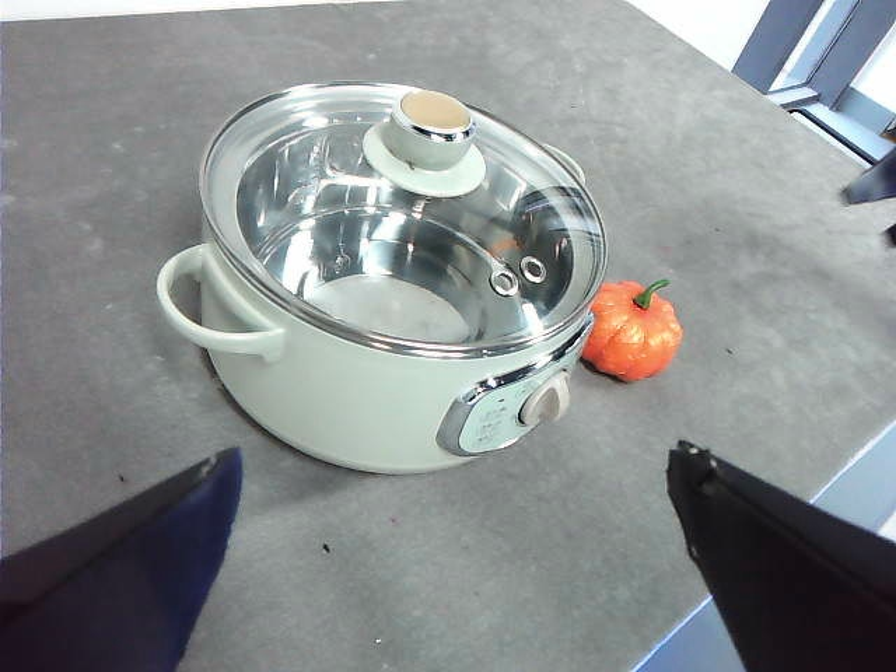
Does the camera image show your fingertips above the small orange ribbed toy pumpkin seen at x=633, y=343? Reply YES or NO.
NO

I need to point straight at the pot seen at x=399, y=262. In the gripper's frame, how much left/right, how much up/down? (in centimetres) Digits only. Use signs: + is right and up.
-4.7, -5.0

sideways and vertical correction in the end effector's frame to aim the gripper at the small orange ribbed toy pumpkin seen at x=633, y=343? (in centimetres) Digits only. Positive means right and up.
13.5, -10.4

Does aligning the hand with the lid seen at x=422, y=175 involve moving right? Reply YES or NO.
NO

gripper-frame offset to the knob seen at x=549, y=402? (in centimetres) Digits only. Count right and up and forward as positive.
5.3, -9.3, 21.7

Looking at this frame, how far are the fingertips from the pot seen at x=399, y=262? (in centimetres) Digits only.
38.9

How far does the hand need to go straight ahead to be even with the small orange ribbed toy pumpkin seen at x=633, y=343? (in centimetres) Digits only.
34.2

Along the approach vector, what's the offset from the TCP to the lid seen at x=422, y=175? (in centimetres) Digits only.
23.7

